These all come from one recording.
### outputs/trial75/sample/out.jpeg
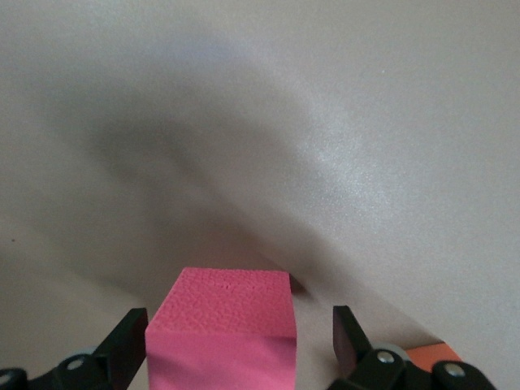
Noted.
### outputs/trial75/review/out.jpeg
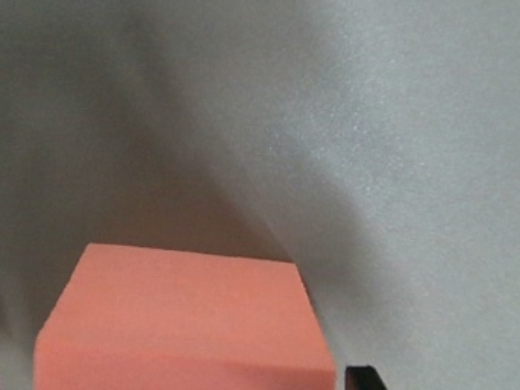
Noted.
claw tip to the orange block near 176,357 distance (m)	0.05
